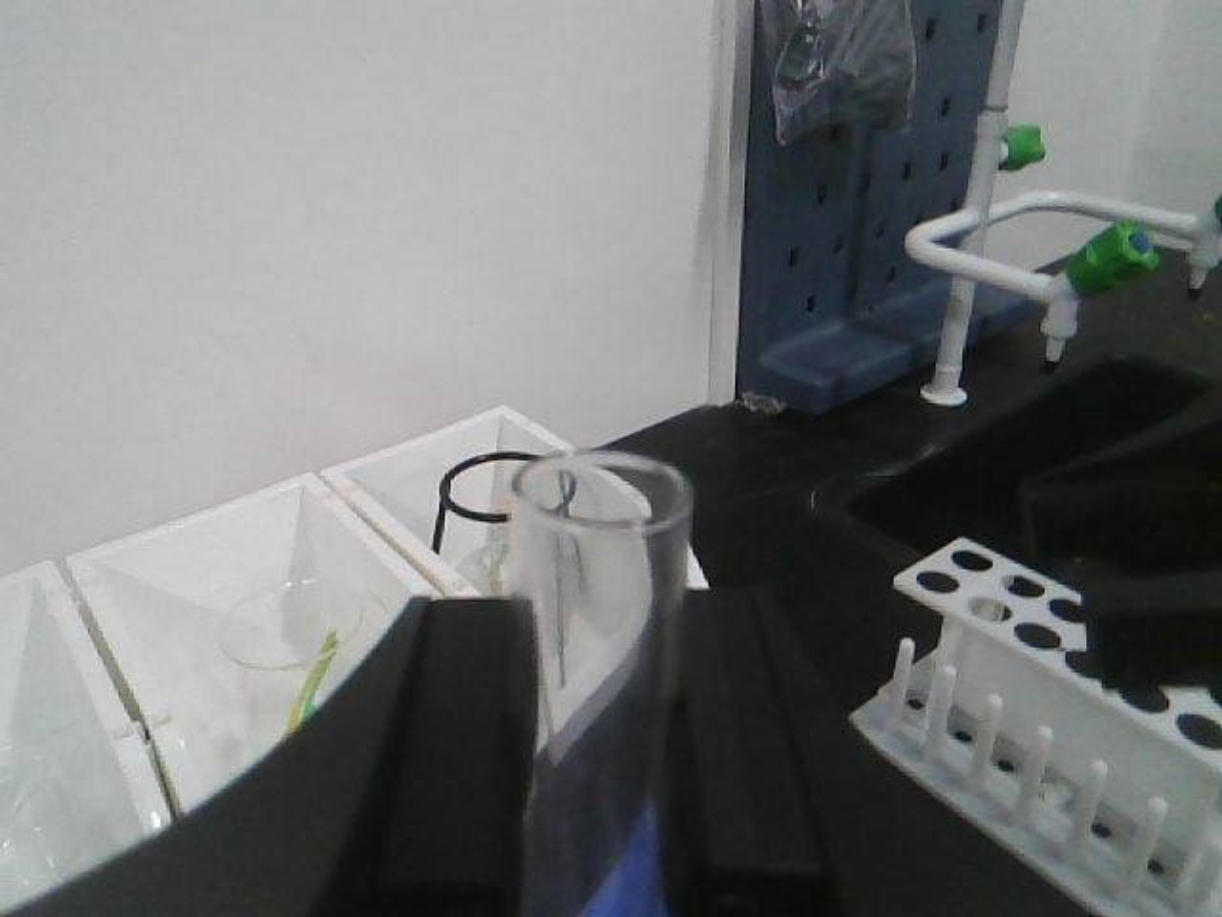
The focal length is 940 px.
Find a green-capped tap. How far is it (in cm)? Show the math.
Pixel: (1117, 256)
Opposite edges: (1098, 235), (1122, 283)
Apparent size = sqrt((1122 - 1098)**2 + (283 - 235)**2) = 54 px
Physical size ~ 3.8 cm
Depth = focal length * physical size / apparent size = 940 * 3.8 / 54 = 66.1 cm
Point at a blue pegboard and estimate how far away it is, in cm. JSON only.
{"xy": [842, 314], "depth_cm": 102.3}
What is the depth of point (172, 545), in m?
0.589
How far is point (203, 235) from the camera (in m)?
0.602
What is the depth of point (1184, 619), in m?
0.213
